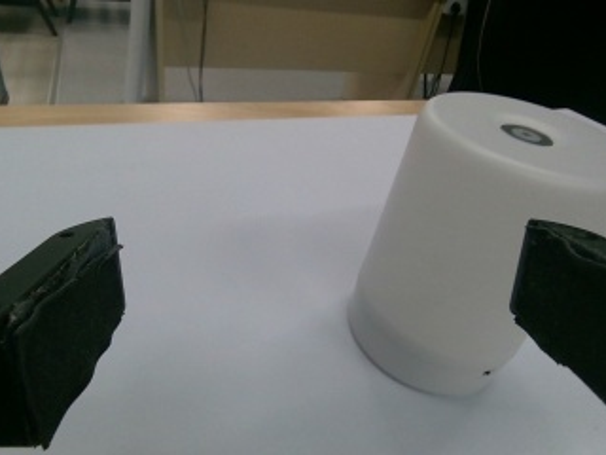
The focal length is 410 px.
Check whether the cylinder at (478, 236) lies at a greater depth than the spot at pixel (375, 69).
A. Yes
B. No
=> B
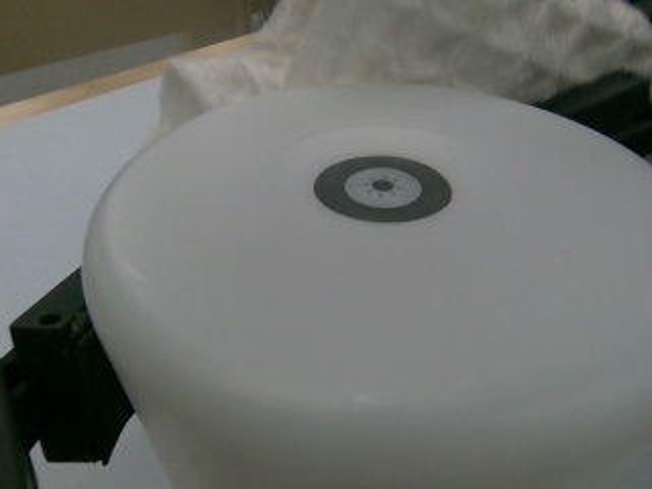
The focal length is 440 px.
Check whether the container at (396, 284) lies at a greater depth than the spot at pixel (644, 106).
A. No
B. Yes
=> A
